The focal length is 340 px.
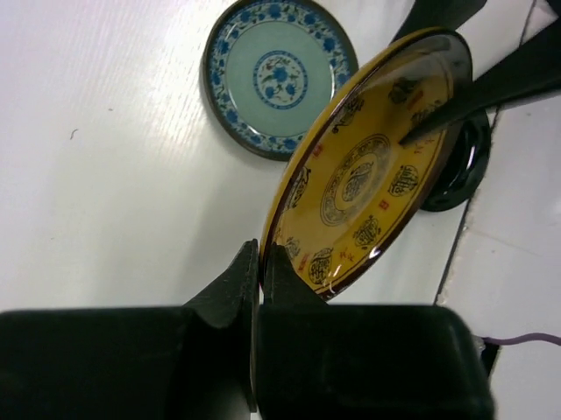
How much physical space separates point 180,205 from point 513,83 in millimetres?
257

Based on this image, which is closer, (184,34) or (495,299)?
(184,34)

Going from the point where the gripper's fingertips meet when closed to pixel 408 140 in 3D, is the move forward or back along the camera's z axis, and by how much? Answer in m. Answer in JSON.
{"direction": "forward", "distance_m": 0.034}

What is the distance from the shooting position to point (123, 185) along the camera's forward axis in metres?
0.289

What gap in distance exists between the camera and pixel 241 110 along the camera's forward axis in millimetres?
307

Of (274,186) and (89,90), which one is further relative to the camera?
(274,186)

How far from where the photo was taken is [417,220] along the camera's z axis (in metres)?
0.392

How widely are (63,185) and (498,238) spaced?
0.478 meters

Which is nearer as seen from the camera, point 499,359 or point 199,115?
point 199,115

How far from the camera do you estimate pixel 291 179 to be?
0.111m

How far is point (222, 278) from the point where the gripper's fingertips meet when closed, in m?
0.048

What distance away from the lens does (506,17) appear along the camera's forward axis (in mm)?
403

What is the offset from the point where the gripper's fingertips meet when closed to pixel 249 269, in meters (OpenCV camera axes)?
(-0.004, 0.001, -0.039)

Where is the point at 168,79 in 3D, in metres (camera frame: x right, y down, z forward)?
(-0.098, -0.112, 0.291)

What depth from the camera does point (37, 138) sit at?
0.265m

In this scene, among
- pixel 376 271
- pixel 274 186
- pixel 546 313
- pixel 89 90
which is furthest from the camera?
pixel 546 313

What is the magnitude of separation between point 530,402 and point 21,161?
2.198 feet

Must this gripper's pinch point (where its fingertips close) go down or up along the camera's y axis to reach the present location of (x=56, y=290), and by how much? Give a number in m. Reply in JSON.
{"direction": "down", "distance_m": 0.047}

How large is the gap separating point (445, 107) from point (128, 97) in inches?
9.60

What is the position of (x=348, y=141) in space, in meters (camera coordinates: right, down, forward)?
(0.029, -0.032, 0.156)

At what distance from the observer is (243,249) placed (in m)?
0.136

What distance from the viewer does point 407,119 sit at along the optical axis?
171mm

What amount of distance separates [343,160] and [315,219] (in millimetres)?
32

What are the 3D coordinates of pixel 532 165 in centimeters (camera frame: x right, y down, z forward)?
(32.0, -5.7, 43.7)

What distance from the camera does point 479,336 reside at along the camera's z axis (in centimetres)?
43.8

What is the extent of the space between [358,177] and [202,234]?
18.0 cm

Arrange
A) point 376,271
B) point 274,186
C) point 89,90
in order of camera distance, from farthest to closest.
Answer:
point 376,271
point 274,186
point 89,90
